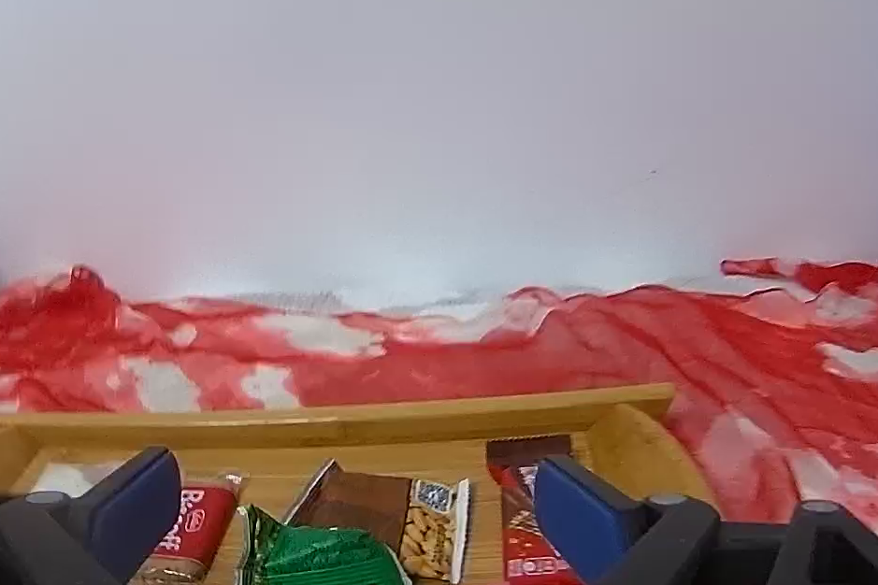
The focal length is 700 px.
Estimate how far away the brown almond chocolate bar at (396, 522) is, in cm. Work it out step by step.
Physical size ≈ 7.1 cm
Edges: (292, 507), (466, 533)
Size in the image = √((466 - 292)² + (533 - 507)²) = 176 px
Distance from the camera = focal length × physical size / size in the image = 700 × 7.1 / 176 = 28.2 cm
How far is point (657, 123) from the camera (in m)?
0.492
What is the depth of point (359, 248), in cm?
58.9
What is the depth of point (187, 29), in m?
0.541
